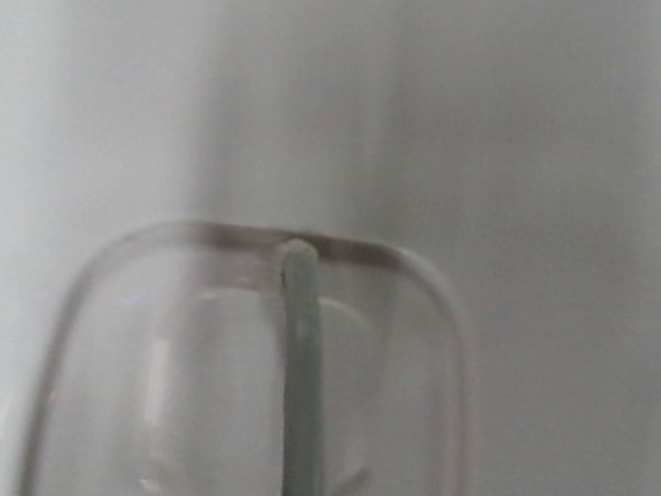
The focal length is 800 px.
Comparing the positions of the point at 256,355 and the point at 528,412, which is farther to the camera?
the point at 528,412

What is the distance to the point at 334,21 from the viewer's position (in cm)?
25.8

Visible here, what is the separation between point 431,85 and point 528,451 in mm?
132

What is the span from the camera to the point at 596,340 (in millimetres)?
290

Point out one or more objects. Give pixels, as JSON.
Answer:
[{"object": "clear handle", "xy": [299, 363]}]

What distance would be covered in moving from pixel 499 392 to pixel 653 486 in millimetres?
78

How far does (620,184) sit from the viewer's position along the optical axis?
29.4 cm

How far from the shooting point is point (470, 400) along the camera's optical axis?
0.272 metres

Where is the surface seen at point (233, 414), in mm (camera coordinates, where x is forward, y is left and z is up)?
(232, 28, -48)

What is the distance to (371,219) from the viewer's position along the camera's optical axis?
262mm

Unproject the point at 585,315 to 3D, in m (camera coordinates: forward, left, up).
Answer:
(0.289, -0.093, -0.025)

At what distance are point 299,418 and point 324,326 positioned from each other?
79 millimetres

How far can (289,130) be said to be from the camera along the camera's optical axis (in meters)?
0.252

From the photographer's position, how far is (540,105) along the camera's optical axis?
284 mm

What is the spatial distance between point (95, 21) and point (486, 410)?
177 millimetres

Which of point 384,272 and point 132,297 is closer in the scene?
point 132,297

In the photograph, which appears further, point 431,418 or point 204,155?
point 431,418

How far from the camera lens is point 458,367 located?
0.271 m
